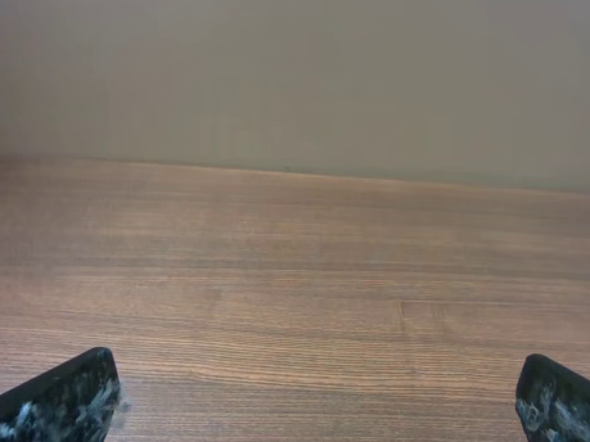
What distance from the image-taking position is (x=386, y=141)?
0.606m

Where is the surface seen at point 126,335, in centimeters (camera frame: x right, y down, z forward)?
(-13.1, 9.0, 33.2)

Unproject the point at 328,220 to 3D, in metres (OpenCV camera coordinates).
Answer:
(0.041, -0.001, 0.503)

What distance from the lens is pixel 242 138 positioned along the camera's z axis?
2.013ft

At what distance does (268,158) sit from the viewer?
2.057 feet

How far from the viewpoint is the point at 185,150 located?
627 millimetres

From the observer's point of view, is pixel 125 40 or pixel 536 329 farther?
pixel 125 40

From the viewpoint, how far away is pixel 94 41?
0.558 meters

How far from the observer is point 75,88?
588 mm

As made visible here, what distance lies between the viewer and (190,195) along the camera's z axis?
1.781ft

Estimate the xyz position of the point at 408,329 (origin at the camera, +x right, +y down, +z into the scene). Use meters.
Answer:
(0.096, 0.092, 0.346)

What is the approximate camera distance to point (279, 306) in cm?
36.7

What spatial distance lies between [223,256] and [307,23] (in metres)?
0.321

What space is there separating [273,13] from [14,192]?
1.280ft

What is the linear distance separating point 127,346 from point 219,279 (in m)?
0.101

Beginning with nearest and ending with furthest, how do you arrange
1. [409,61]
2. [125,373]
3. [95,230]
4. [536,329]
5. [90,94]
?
[125,373]
[536,329]
[95,230]
[409,61]
[90,94]

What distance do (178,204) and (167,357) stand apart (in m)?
0.244

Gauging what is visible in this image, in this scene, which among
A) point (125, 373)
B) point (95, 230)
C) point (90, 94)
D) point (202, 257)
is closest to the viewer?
point (125, 373)

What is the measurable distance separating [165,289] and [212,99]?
0.310m

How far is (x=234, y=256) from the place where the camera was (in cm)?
43.2

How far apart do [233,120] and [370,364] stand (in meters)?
0.410

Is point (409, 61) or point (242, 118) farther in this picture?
point (242, 118)
